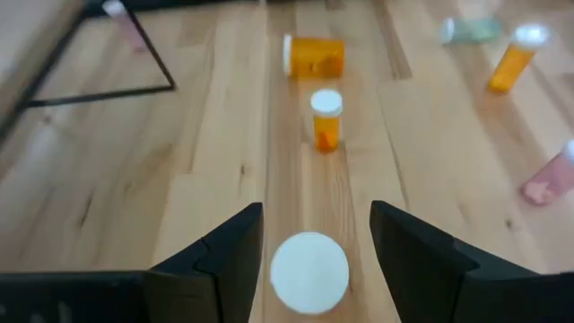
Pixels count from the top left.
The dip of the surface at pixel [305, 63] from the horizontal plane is 82°.
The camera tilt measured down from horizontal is 56°.
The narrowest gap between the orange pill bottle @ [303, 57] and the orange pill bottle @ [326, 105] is 9 centimeters.
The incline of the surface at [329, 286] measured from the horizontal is 4°.
